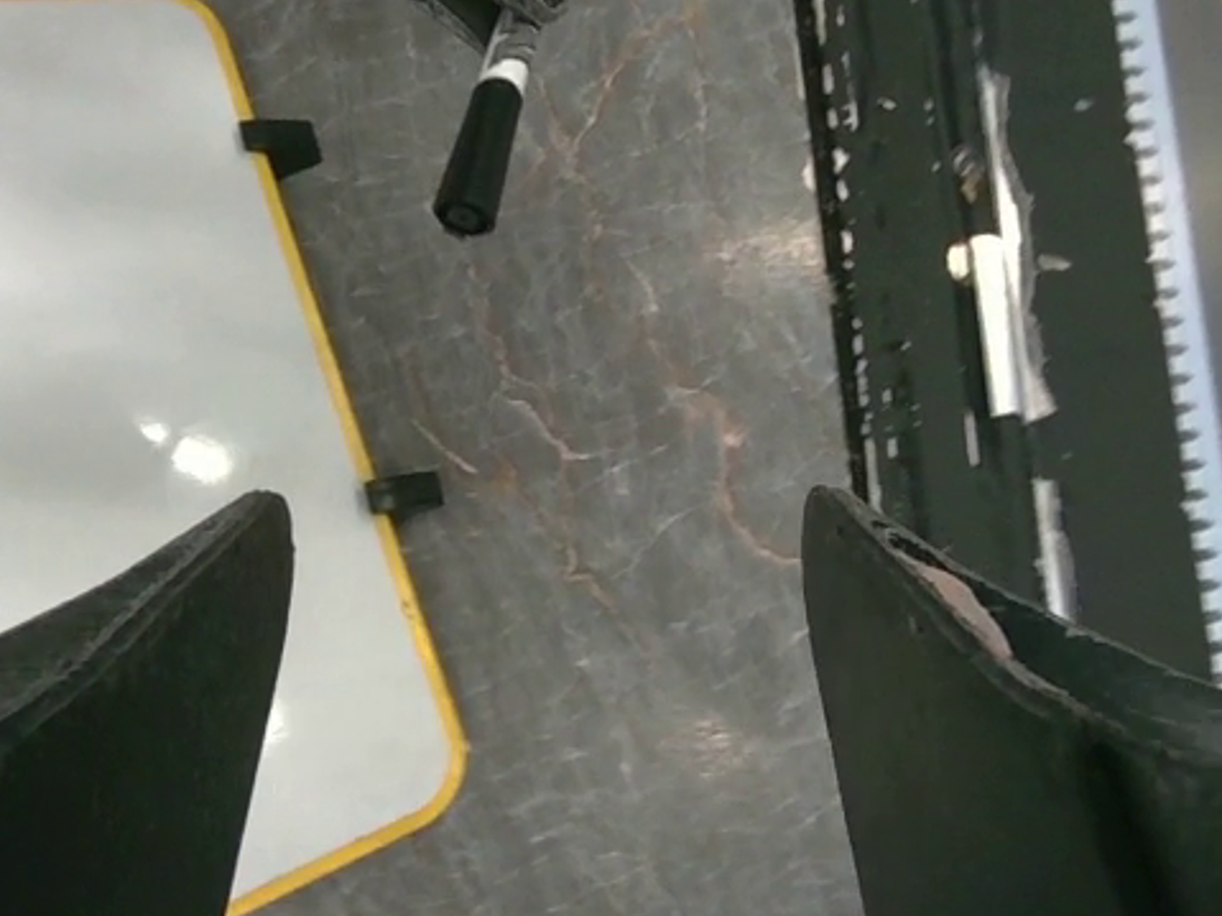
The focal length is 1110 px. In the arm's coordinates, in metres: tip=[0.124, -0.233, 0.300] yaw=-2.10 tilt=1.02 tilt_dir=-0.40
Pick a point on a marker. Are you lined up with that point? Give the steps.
Marker: at (468, 205)
Spot straight below the gripper: (707, 510)
Offset right in the image: about -0.024 m
Offset up in the image: about 0.058 m
Image right, in the arm's axes = (cos(yaw), sin(yaw)) = (cos(-2.10), sin(-2.10)) = (-0.505, -0.863)
Image up, in the arm's axes = (-sin(yaw), cos(yaw)) = (0.863, -0.505)
Move = offset right * image right + offset up * image up = -0.024 * (-0.505, -0.863) + 0.058 * (0.863, -0.505) = (0.062, -0.009) m
Goal = tip + move = (0.124, -0.233) + (0.062, -0.009) = (0.186, -0.242) m
Distance to move = sqrt(0.062^2 + (-0.009)^2) = 0.063 m
Lined up (within 0.02 m)? 0.063 >= 0.02, so no
